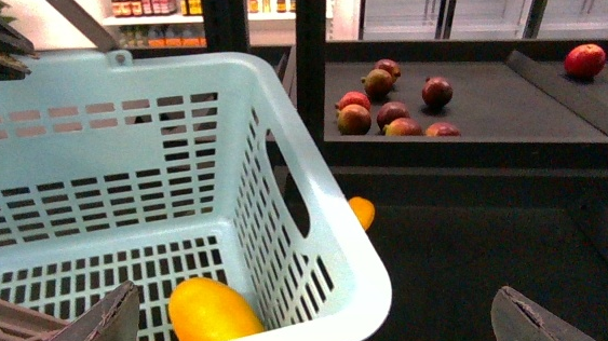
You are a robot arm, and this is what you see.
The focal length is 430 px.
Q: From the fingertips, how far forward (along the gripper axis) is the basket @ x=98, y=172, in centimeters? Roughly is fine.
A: 29 cm
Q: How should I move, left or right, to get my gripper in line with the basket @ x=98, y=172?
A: left
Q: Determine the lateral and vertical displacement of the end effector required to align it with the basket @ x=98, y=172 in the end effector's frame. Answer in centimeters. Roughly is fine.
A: left 18 cm and down 11 cm
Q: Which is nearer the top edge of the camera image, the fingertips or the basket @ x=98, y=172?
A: the basket @ x=98, y=172
